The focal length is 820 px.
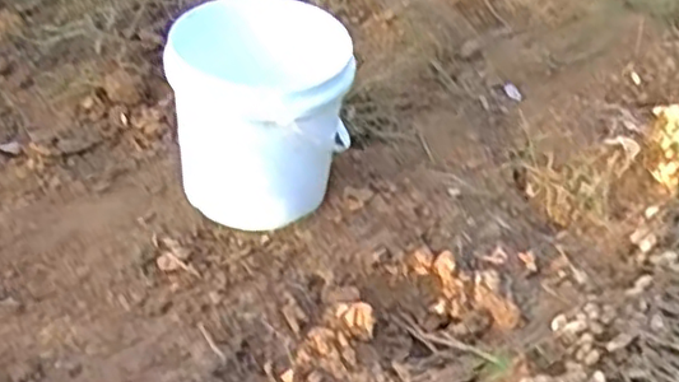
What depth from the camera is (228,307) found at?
41.84 inches

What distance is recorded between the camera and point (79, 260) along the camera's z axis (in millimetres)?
1061

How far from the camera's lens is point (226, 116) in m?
1.079

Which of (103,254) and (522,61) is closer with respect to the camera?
(103,254)

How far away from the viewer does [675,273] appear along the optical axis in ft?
3.581

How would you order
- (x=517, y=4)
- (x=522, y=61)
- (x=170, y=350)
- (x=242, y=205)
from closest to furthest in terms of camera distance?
(x=170, y=350) → (x=242, y=205) → (x=522, y=61) → (x=517, y=4)

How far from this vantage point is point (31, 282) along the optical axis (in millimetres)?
1037

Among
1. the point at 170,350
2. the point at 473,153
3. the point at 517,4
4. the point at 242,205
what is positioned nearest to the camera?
the point at 170,350

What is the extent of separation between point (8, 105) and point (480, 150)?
78.9 cm

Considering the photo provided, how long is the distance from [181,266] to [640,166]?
76.6cm

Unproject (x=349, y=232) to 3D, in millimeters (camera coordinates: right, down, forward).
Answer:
(14, 59, 1172)

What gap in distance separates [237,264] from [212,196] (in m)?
0.105

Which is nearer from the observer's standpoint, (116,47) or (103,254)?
(103,254)

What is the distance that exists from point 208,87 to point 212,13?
117mm

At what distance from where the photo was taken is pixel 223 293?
3.537 ft

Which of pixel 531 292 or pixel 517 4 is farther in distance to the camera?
pixel 517 4

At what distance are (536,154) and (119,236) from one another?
65.8 cm

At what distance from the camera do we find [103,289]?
105.2 centimetres

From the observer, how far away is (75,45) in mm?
1453

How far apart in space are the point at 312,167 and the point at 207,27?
24.8 cm

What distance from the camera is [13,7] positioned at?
1454mm

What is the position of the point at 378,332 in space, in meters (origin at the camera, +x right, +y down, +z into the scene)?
(0.051, 0.183, 1.058)

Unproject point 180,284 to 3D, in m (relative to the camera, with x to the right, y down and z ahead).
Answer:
(-0.211, 0.124, 1.085)
